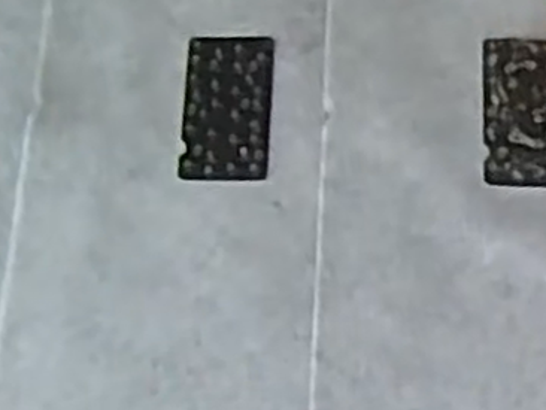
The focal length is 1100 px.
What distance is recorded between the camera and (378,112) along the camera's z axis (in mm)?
196

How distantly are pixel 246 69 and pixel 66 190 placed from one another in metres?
0.04

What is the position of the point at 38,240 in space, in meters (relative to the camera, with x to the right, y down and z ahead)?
(-0.041, 0.006, 0.196)

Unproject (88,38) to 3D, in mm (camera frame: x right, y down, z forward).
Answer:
(-35, -32, 211)

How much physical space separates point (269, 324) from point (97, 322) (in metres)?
0.03

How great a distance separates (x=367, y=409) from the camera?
179 mm

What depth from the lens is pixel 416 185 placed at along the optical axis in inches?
7.51

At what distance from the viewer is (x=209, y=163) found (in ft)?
0.65

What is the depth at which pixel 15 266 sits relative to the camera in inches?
7.69

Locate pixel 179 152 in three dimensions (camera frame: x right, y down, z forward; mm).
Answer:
(-17, -9, 200)

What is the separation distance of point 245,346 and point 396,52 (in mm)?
60

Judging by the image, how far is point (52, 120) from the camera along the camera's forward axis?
0.667 feet

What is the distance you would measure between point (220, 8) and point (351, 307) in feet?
0.21

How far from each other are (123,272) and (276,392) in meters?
0.03

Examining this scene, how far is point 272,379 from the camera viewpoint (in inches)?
7.21

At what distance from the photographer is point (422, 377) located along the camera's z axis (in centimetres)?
18.0

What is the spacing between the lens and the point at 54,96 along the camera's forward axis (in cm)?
20.6
